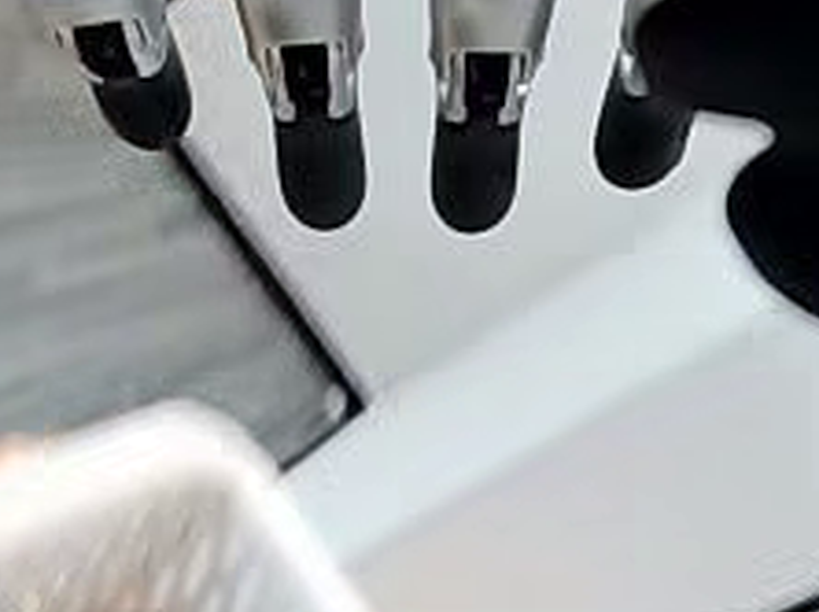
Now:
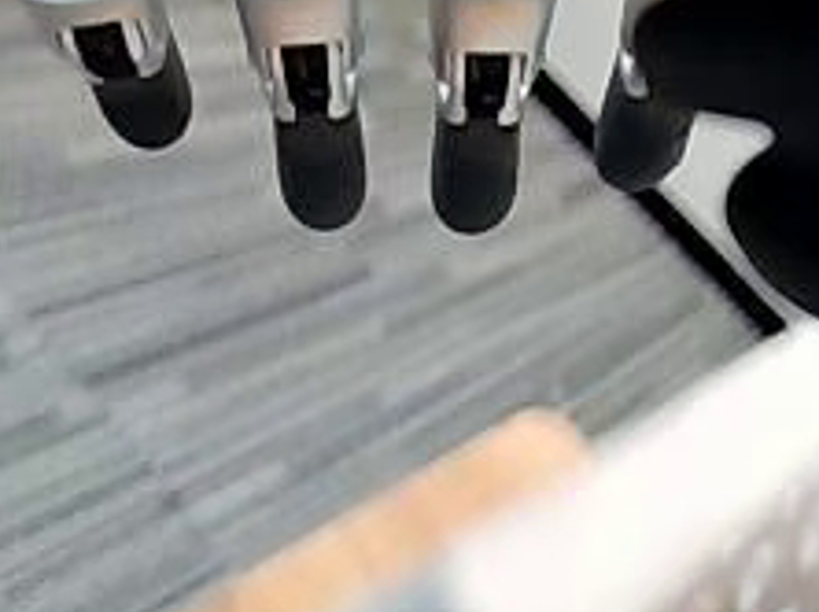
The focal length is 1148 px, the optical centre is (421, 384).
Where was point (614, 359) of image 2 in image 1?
[174, 380]
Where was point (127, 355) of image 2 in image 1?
out of view
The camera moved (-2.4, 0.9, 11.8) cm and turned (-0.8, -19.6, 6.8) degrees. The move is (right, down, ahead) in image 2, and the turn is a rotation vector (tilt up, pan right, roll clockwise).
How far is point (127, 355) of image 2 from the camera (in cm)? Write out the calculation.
Same point in image 1: out of view, so can't triangulate
Depth by eye ≈ 77.5 cm
